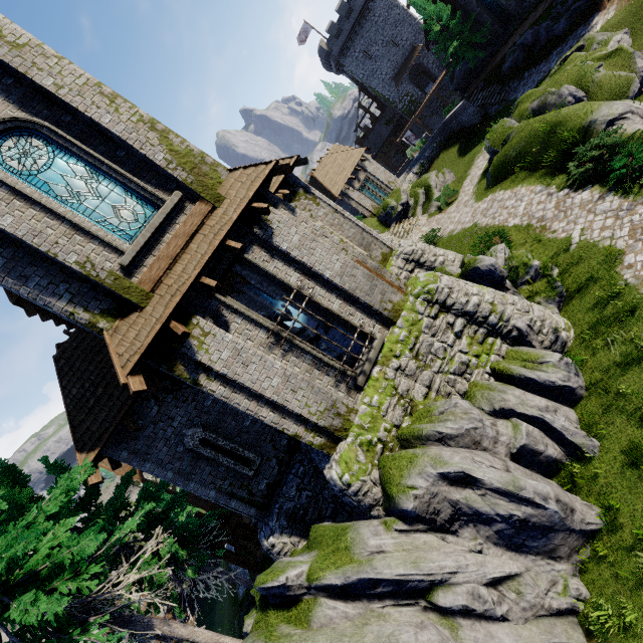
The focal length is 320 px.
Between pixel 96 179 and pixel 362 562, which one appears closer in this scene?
pixel 362 562

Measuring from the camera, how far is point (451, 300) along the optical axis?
10.2m

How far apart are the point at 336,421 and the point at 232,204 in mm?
6700

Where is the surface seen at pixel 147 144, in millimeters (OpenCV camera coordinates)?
(-4528, -4606, 8352)

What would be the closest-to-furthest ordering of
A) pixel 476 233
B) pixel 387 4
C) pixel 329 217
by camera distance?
1. pixel 329 217
2. pixel 476 233
3. pixel 387 4

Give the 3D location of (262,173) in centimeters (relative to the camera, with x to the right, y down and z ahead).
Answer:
(-169, -427, 927)

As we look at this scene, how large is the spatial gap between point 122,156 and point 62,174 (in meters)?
1.46

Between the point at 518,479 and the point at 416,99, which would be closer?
the point at 518,479

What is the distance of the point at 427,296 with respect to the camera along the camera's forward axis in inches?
401

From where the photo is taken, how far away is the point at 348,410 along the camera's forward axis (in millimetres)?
9164

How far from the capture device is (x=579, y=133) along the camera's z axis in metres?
14.3

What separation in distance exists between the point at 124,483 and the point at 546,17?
40153 millimetres

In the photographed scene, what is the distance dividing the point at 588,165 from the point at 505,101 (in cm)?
1951

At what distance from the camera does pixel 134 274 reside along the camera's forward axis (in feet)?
26.6

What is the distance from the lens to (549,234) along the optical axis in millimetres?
13500

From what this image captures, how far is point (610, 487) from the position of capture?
7.61 metres

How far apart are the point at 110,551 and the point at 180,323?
19.9ft

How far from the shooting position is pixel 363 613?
23.4ft

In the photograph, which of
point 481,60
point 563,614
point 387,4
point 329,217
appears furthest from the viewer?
point 387,4

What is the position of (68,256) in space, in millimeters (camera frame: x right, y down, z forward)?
(-5824, -1494, 7410)

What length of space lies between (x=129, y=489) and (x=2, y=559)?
6664cm

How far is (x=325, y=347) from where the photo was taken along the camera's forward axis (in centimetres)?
1176

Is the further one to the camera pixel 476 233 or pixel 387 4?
pixel 387 4
